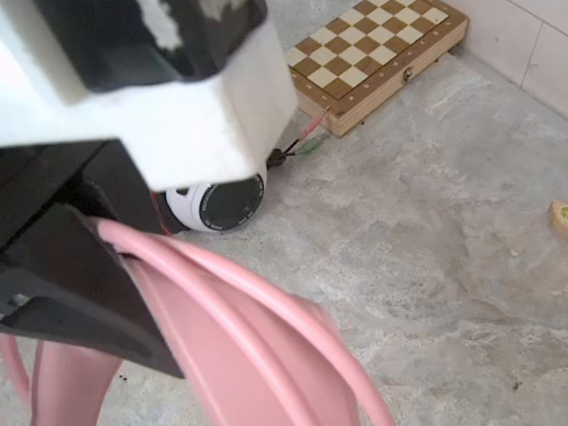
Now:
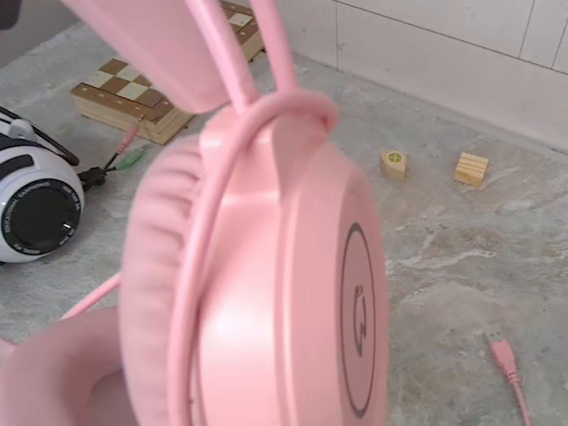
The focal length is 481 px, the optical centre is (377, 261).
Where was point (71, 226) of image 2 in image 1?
[250, 209]
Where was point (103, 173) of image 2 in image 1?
[283, 156]
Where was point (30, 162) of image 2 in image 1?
hidden
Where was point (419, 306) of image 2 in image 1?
[560, 386]
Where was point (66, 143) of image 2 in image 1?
hidden
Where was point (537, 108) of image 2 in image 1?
out of view
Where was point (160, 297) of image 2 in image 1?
moved
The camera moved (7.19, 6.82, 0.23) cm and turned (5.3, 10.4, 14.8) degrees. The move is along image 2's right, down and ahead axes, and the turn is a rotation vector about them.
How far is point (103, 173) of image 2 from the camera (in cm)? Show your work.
Match in image 1: (283, 156)
Lens distortion: small, but non-square pixels can throw off triangulation
Depth by eye ≈ 50.3 cm
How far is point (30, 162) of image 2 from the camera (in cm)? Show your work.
Match in image 1: hidden, so can't triangulate
Depth by eye ≈ 40.3 cm
